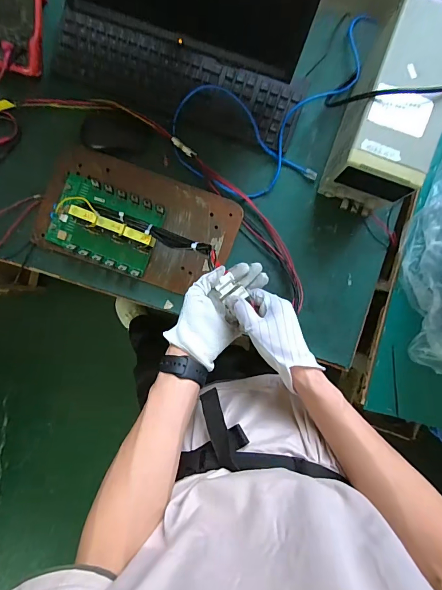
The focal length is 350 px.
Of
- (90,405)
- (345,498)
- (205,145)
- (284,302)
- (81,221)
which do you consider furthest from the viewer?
(90,405)

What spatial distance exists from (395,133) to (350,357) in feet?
1.177

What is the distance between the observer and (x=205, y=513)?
349mm

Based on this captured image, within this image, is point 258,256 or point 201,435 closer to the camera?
point 201,435

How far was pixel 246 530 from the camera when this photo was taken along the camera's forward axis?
0.314 m

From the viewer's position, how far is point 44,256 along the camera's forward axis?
0.624m

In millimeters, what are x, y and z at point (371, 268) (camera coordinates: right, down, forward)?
(269, -48, 631)

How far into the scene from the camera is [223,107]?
0.602m

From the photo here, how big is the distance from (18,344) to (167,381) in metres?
1.254

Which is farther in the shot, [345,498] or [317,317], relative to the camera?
[317,317]

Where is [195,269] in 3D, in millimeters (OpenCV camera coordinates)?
(-45, -45, 627)

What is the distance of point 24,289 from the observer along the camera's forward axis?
1276 mm

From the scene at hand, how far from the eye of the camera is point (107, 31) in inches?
24.02

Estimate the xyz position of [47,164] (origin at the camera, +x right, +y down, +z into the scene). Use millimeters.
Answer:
(-311, -235, 634)

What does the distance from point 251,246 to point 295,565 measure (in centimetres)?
47.0

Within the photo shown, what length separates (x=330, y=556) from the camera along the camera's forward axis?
26.3 cm

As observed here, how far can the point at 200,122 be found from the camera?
0.618 metres

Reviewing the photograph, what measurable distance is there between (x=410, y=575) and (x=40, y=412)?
1.455 meters

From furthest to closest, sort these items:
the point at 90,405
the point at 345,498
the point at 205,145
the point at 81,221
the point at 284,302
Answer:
the point at 90,405 > the point at 205,145 > the point at 81,221 > the point at 284,302 > the point at 345,498

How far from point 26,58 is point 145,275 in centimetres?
41.7

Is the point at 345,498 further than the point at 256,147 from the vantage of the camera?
No

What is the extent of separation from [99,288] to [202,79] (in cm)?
41.0

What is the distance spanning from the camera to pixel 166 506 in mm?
368
